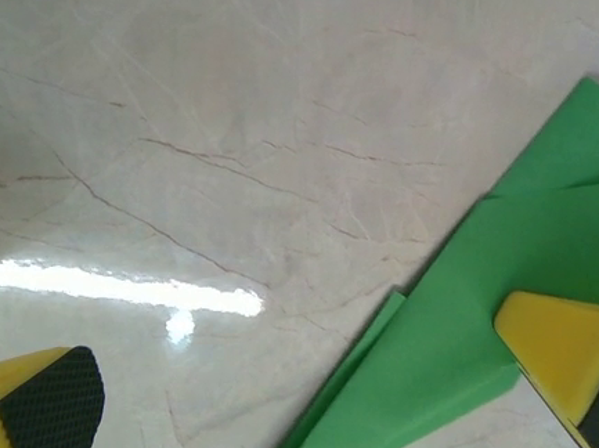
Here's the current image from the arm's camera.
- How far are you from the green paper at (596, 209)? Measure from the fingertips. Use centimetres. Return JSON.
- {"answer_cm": 13.2}
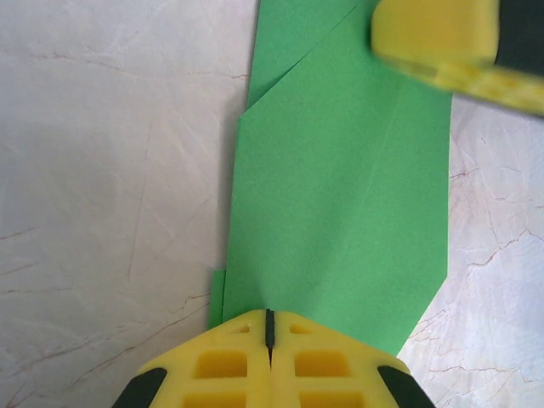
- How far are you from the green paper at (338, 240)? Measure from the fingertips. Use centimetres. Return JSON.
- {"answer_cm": 3.6}
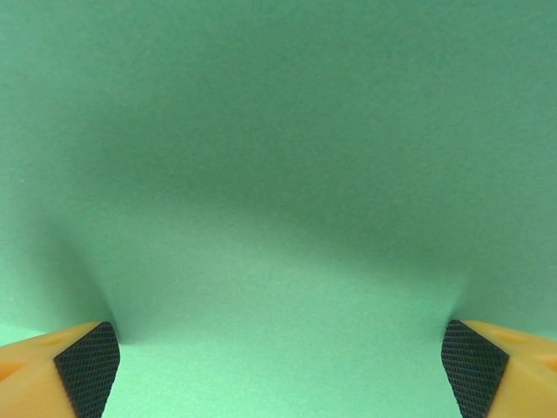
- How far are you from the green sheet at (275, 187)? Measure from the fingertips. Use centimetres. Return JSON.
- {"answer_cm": 4.4}
